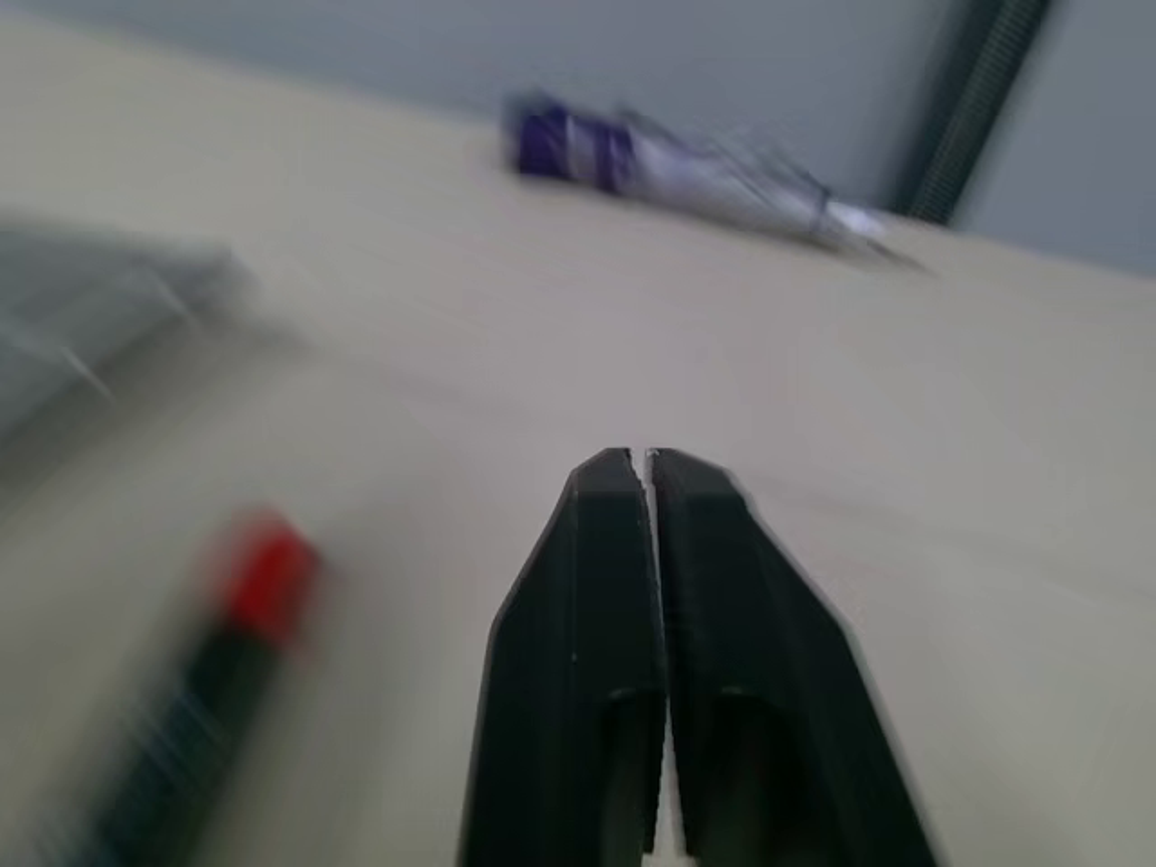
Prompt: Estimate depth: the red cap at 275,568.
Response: 14.8 cm

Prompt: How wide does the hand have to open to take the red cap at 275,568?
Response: 1.6 cm

